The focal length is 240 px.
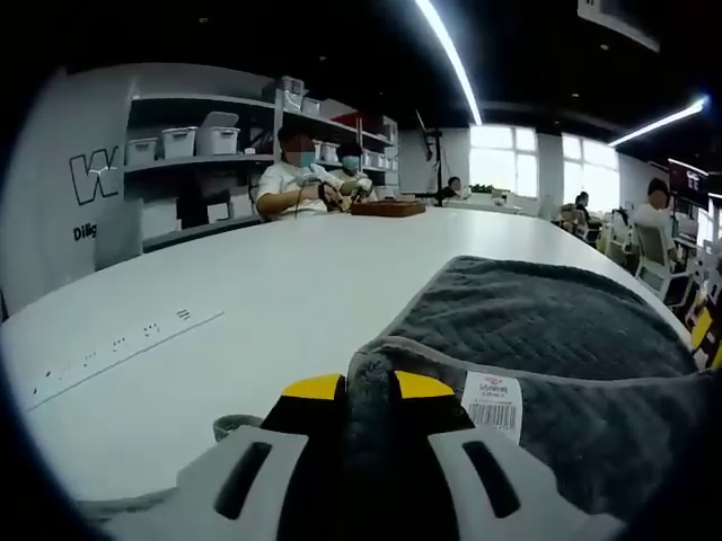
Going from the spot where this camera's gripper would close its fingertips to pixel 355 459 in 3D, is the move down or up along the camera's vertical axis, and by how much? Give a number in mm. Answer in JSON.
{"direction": "down", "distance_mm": 21}

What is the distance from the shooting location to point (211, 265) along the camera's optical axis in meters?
0.354

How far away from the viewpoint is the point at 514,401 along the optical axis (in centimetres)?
8.7

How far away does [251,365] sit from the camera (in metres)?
0.137

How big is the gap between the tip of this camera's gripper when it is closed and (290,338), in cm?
7.1

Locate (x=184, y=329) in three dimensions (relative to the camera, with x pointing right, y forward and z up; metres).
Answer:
(-0.164, 0.166, -0.054)

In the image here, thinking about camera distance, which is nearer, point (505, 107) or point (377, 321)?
point (377, 321)

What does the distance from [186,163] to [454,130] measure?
5572 millimetres

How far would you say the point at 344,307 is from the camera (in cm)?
22.0

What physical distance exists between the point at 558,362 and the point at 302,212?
1173mm

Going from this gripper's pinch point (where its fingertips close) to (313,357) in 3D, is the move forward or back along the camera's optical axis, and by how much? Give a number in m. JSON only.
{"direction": "forward", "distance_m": 0.025}

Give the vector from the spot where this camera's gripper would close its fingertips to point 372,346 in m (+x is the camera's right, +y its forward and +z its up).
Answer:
(0.007, 0.017, 0.004)

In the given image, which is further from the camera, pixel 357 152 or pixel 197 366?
pixel 357 152

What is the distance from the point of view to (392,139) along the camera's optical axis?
413.9cm

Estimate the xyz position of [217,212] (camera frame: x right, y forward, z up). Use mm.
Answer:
(-1370, 1857, 536)

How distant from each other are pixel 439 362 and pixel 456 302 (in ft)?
0.298

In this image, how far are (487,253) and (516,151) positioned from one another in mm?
5684

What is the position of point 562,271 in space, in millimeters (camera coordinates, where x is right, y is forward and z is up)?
(273, 248, -1)

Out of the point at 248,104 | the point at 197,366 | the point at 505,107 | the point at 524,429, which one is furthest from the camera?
the point at 505,107

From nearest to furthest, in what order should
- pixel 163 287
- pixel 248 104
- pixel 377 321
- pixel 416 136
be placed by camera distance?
pixel 377 321 → pixel 163 287 → pixel 248 104 → pixel 416 136

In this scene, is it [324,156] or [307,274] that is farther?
[324,156]

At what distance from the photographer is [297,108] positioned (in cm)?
211.3

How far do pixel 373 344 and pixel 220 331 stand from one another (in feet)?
0.431

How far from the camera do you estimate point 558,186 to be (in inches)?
151.91

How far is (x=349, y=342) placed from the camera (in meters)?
0.168

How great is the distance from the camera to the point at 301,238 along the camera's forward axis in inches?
21.55

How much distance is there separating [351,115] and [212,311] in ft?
15.083
